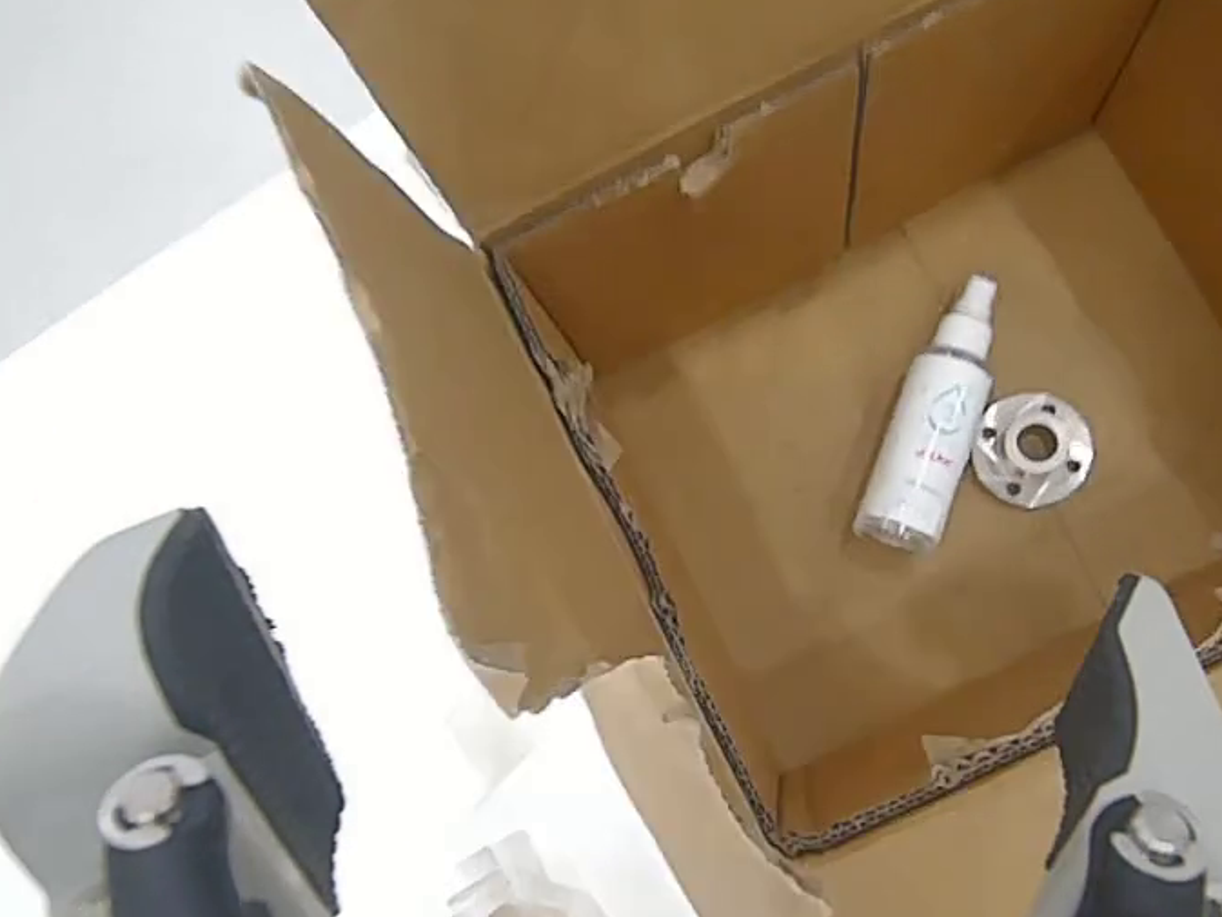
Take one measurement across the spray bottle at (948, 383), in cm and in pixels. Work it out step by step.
Actual size ≈ 13.9 cm
Edge pixels: (891, 547), (986, 277)
Apparent size = sqrt((986 - 891)^2 + (547 - 277)^2) = 286 px
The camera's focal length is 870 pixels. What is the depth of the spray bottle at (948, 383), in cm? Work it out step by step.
Depth = focal length * actual size / apparent size = 870 * 13.9 / 286 = 42.3 cm
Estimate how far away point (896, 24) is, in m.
0.295
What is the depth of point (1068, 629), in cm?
41.4
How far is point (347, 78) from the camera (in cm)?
119.0
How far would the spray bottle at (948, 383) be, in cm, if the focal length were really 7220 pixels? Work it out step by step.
Depth = focal length * actual size / apparent size = 7220 * 13.9 / 286 = 350.9 cm
